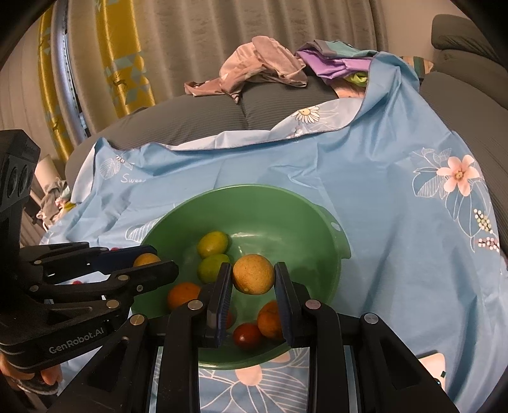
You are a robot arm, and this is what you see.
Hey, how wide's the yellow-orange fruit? 0.9 in
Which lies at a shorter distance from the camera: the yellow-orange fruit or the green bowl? The yellow-orange fruit
